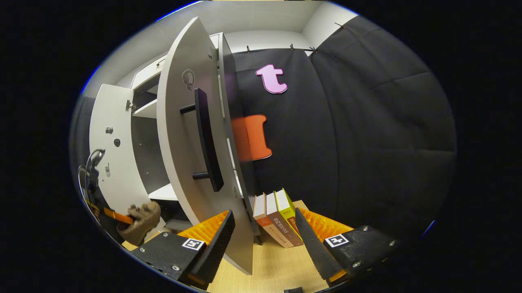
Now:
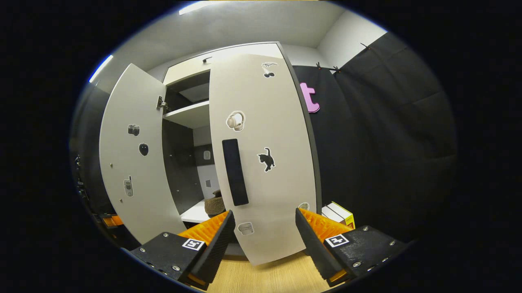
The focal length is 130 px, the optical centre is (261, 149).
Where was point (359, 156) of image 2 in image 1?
[334, 140]
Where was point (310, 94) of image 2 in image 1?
[277, 75]
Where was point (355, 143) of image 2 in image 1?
[329, 126]
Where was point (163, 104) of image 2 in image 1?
[131, 105]
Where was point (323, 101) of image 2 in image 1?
[292, 81]
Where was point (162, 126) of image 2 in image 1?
[131, 122]
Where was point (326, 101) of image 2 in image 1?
[296, 82]
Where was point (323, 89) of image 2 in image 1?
[293, 70]
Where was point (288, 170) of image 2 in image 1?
hidden
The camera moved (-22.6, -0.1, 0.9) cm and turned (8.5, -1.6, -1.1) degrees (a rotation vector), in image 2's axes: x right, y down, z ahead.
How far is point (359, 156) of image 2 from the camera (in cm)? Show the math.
In image 1: (334, 140)
Lens distortion: too large to triangulate
Depth by eye ≈ 79.4 cm
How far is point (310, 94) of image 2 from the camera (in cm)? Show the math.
In image 1: (277, 75)
Lens distortion: too large to triangulate
Depth by eye ≈ 85.8 cm
